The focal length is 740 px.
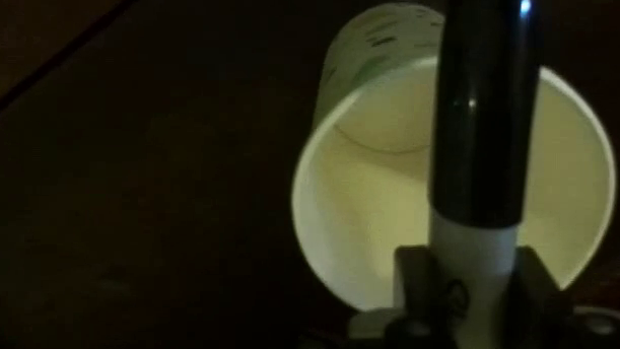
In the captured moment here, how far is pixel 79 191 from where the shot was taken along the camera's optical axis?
32.0 centimetres

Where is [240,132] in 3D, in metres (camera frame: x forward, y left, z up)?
(0.311, 0.028, 0.017)

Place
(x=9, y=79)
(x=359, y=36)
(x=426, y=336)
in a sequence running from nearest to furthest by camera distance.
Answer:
(x=426, y=336) < (x=359, y=36) < (x=9, y=79)

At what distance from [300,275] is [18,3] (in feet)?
0.535

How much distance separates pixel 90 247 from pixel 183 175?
5.5cm

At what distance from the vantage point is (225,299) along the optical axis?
0.349 m

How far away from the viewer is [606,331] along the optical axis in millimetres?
122

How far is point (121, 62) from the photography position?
0.297 m

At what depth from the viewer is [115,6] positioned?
0.288 meters

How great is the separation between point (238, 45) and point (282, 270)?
0.352 feet

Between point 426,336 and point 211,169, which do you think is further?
point 211,169

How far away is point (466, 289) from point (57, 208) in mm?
222

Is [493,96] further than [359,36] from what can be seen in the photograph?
No

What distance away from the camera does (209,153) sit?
31.5cm

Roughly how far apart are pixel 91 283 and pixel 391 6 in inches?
7.17

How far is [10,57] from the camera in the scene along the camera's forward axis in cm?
29.5

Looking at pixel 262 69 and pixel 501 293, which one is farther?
pixel 262 69

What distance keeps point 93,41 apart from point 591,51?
198 millimetres

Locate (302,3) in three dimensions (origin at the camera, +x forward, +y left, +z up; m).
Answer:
(0.289, 0.003, 0.065)

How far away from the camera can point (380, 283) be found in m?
0.228

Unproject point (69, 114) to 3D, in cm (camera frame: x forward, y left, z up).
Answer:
(30.5, 9.7, 2.4)

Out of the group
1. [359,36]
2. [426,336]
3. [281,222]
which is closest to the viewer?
[426,336]

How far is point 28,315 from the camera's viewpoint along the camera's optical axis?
0.347 m
